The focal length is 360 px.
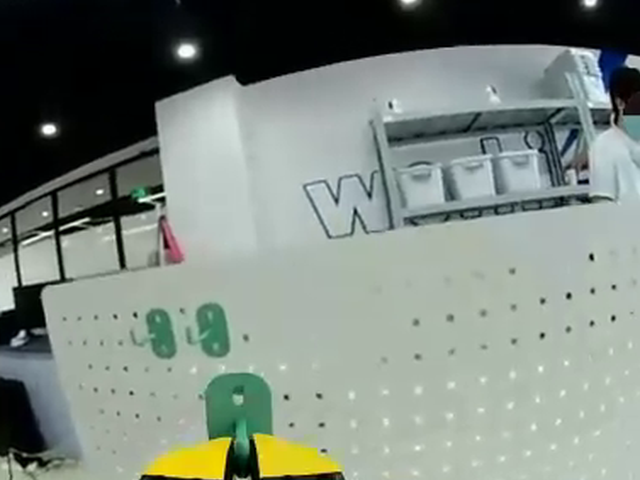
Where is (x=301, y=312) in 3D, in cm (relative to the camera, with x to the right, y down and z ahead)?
(-1.3, 5.3, 25.8)

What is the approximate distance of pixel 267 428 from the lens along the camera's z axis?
4.64 inches

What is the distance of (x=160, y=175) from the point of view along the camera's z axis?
3.413 m

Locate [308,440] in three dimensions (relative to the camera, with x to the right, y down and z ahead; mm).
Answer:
(-3, 161, 258)

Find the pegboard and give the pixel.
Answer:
(457, 360)

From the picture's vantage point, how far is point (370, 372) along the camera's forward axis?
0.251 metres

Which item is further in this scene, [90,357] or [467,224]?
[90,357]

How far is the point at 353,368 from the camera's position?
0.828ft

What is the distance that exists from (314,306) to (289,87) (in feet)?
9.318

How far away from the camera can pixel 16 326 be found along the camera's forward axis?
1873 mm

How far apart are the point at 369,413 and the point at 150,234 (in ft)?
11.867

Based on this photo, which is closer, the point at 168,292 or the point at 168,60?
the point at 168,292

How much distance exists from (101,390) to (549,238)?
1.398 ft

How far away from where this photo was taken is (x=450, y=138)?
2.533m

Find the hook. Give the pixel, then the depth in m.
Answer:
(238, 402), 0.120 m

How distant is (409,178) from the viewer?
2.090 meters

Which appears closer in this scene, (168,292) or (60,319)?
(168,292)

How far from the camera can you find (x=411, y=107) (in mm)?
2620

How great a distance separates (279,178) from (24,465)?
2.792 metres
